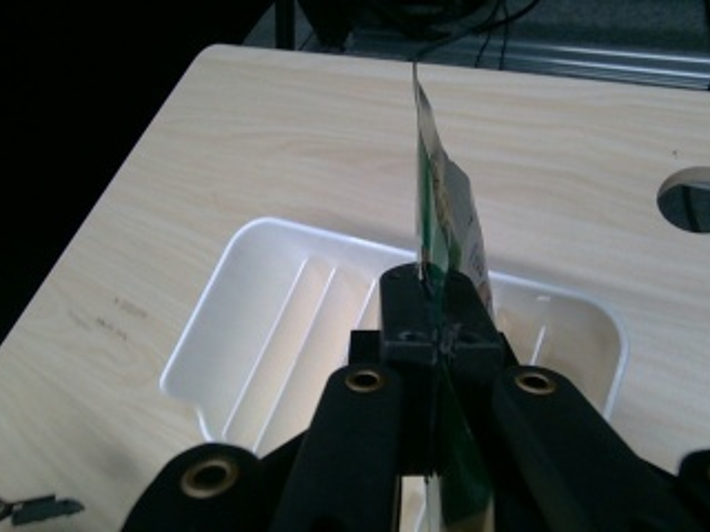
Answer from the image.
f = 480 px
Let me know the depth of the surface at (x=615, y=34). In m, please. 1.056m.
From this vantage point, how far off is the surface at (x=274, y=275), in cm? 32.7cm.
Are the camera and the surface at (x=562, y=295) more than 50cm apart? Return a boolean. False
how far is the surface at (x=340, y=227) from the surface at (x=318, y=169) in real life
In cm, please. 6.8cm.
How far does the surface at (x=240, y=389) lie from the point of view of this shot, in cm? 32.5cm.
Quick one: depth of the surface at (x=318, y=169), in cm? 43.3cm.
